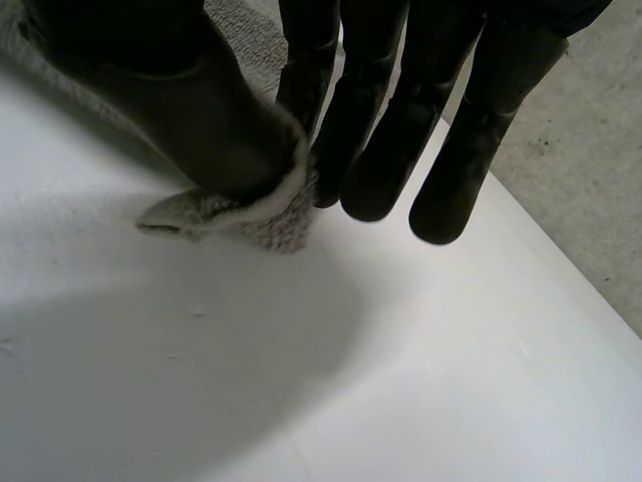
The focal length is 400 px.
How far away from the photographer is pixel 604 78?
0.490m

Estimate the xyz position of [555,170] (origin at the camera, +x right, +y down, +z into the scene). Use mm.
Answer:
(322, -92, 532)

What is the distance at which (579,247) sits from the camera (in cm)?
52.1

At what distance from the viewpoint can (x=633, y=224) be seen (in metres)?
0.483

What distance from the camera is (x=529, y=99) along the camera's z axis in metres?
0.544

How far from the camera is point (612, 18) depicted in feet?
1.575

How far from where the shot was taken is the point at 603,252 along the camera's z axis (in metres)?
0.505

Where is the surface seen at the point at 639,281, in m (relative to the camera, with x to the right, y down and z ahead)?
(0.398, 0.054, 0.484)

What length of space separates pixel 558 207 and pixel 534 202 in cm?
3.0

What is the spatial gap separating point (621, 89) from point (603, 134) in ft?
0.176

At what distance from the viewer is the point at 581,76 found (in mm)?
504

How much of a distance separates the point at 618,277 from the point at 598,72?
26.0cm

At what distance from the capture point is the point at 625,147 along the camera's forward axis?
1.581 ft

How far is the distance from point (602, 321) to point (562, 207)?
0.556 ft

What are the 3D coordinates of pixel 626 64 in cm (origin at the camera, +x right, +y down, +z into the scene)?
(37.5, -21.0, 47.5)

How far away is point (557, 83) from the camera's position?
52.2 centimetres
